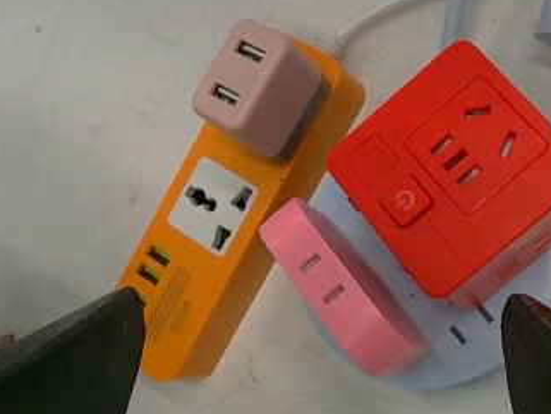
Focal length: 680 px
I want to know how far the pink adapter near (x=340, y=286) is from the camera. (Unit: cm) about 20.8cm
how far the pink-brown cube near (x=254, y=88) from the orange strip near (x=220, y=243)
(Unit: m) about 0.080m
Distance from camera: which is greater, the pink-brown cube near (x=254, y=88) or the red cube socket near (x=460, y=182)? the pink-brown cube
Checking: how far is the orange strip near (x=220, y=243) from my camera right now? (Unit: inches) about 11.5in
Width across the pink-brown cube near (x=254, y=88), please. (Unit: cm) about 4.6cm
